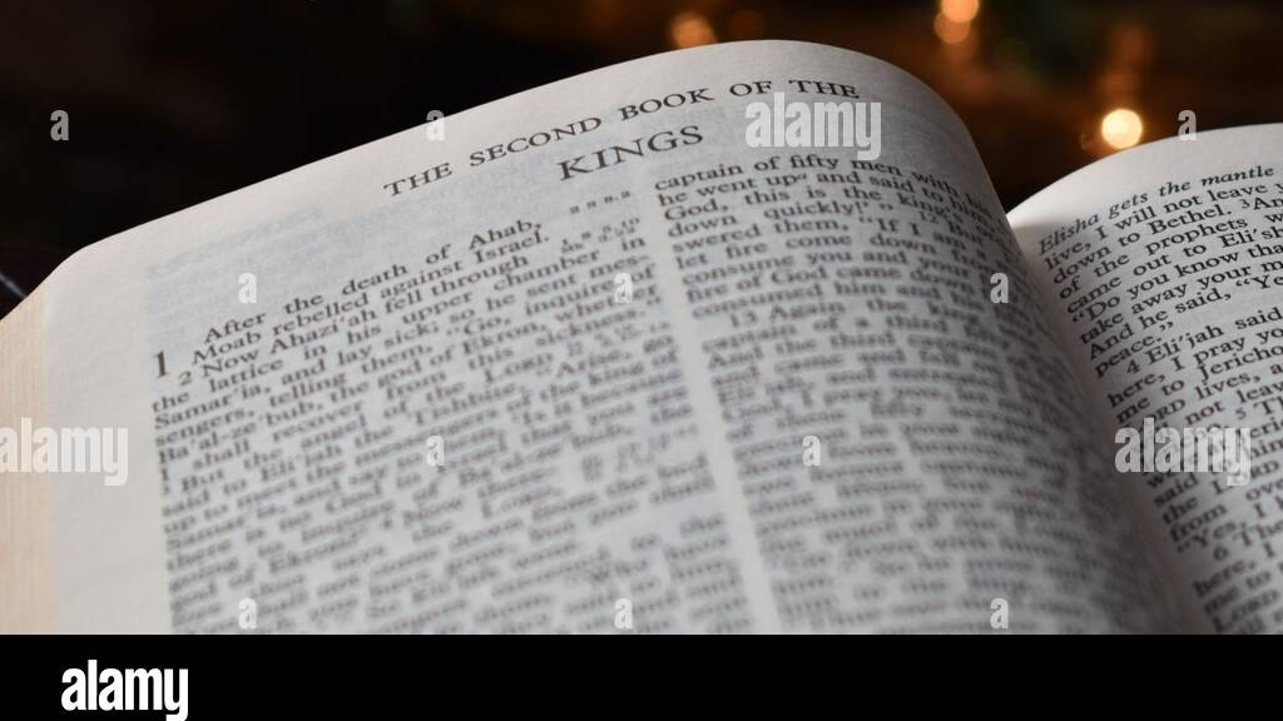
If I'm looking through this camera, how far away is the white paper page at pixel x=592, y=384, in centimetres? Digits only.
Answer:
29.0
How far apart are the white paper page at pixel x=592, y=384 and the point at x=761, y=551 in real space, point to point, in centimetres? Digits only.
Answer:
3.2
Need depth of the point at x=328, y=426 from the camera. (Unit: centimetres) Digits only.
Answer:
29.1
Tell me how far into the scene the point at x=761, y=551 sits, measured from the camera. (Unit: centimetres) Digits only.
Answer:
27.5
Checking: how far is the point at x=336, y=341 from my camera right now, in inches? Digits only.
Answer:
11.8
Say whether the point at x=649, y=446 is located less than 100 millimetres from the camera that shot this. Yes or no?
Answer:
No.
